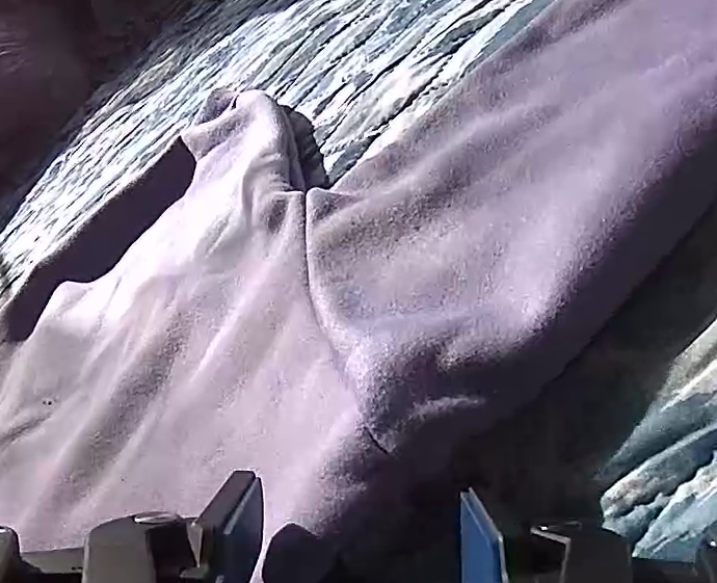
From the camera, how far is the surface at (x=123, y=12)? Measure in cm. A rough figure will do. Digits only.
173
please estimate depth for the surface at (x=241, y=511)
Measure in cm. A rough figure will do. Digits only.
12
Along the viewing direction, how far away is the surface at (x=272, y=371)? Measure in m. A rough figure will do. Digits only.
0.22
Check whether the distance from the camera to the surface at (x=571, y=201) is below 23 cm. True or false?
True
